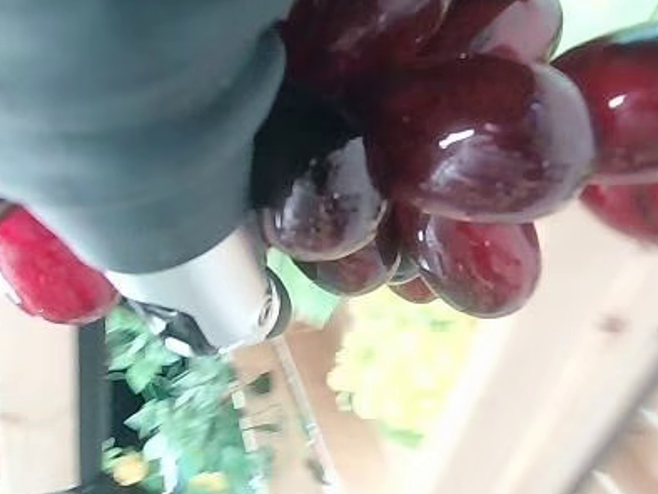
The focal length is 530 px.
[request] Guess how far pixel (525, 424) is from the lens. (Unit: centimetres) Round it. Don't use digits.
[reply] twenty-nine centimetres
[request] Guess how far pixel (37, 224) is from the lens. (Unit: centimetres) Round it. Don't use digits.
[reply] nine centimetres
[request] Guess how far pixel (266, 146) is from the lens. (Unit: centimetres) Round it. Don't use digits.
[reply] seven centimetres
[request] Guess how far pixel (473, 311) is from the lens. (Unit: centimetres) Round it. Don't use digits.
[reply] ten centimetres
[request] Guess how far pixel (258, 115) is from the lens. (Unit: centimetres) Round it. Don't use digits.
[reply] six centimetres
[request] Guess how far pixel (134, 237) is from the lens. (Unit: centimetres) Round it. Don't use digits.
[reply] six centimetres
